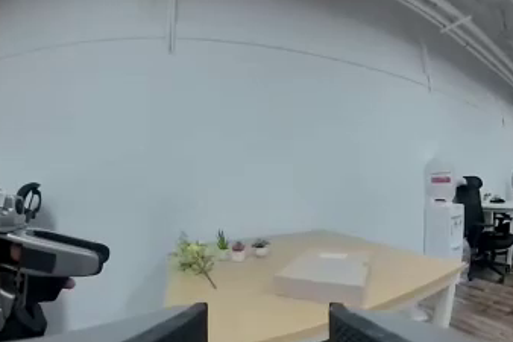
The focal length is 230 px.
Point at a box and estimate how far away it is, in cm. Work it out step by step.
Position in the image: (317, 275)
Endpoints: (275, 275), (366, 280)
Size in the image = √((366 - 275)² + (280 - 275)²) = 91 px
Physical size ≈ 23.6 cm
Depth = focal length · physical size / size in the image = 230 · 23.6 / 91 = 59.6 cm
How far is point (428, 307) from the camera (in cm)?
161.8
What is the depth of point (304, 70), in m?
1.604
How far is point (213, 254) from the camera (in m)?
0.959
